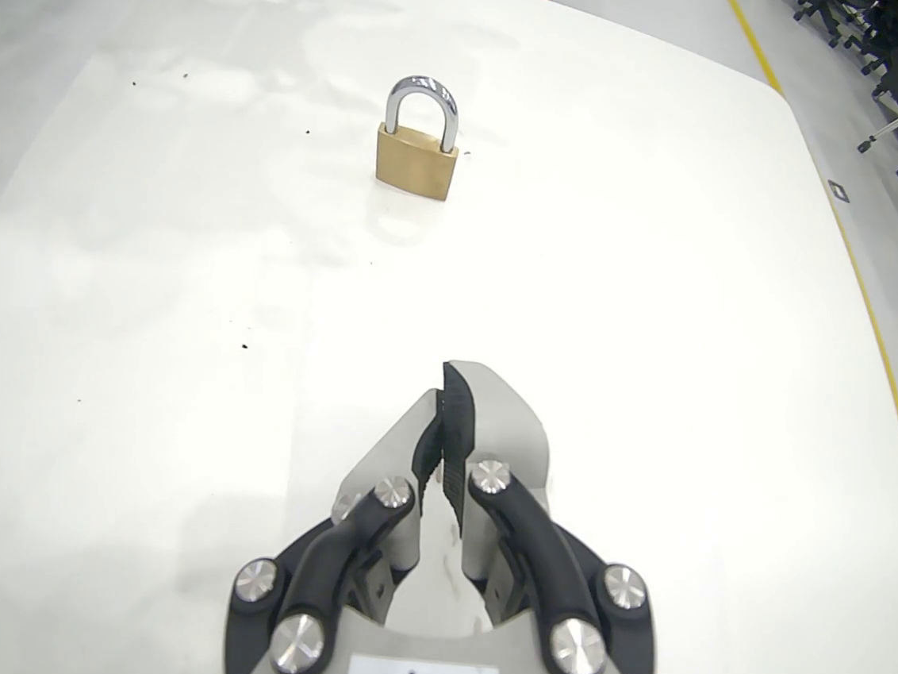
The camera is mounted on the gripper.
Give me the width of the brass padlock, please.
Answer:
4.2 centimetres
How far would I have to move to get from the steel shackle at x=410, y=84 to the brass padlock at x=417, y=163 in a straight line?
Answer:
3.7 centimetres
Find the depth of the brass padlock.
Answer:
21.5 centimetres
